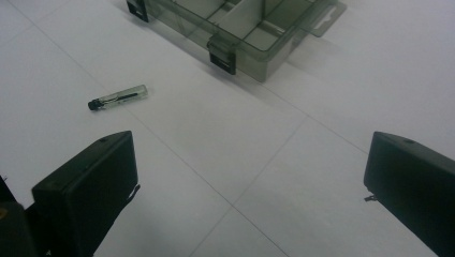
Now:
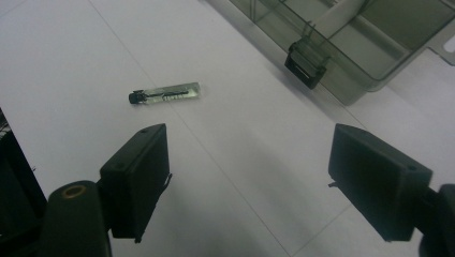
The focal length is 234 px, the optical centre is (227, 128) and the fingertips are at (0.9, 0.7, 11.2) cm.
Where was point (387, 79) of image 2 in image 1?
[273, 50]
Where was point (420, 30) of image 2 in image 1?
[292, 16]
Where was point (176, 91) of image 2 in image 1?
[127, 94]
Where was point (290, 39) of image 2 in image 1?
[208, 40]
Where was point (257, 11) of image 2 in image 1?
[184, 27]
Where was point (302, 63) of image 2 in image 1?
[218, 55]
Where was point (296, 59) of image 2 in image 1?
[214, 52]
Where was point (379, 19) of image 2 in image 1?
[276, 19]
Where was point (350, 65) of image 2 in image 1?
[246, 45]
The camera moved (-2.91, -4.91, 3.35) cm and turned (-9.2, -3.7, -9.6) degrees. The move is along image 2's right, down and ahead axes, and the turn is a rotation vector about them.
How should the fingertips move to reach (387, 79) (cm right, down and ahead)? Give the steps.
Same point in image 1: (273, 50)
Lens distortion: small
Without the rotation = (273, 50) rotated by (9.2, 3.7, 9.6) degrees = (309, 15)
Shift in x = 309 - 387 = -78 px
Pixels from centre = 309 - 227 = 82 px
Depth = (focal length × move right - pixels from centre × move ahead) / shift = (234 × (-2.91) - 82 × 3.35) / (-78) = (-680.94 - 274.7) / (-78) = -955.64 / (-78) = 12.3 cm
Right of the camera = (x - centre x) × depth / focal length = (387 - 227) × 12.3 / 234 = 8.4 cm
Down from the camera = (y - centre y) × depth / focal length = (79 - 128) × 12.3 / 234 = -2.6 cm
From the fingertips = (right, down, depth) - fingertips = (8.4, -2.6, 12.3) - (0.9, 0.7, 11.2) = (7.5, -3.3, 1.1) cm
Would the fingertips close on that exact spot? no
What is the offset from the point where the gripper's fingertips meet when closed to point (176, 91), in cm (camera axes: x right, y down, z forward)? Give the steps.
Same point in image 1: (127, 94)
Lens distortion: small
Without the rotation = (127, 94) rotated by (9.2, 3.7, 9.6) degrees = (151, 40)
Shift in y = 40 - 91 = -51 px
Pixels from centre = 40 - 128 = -88 px
Depth = (focal length × move down - pixels from centre × move ahead) / shift = (234 × (-4.91) - (-88) × 3.35) / (-51) = (-1148.94 - (-294.8)) / (-51) = -854.14 / (-51) = 16.7 cm
Right of the camera = (x - centre x) × depth / focal length = (176 - 227) × 16.7 / 234 = -3.6 cm
Down from the camera = (y - centre y) × depth / focal length = (91 - 128) × 16.7 / 234 = -2.6 cm
From the fingertips = (right, down, depth) - fingertips = (-3.6, -2.6, 16.7) - (0.9, 0.7, 11.2) = (-4.5, -3.3, 5.5) cm
Would the fingertips close on that exact spot? no
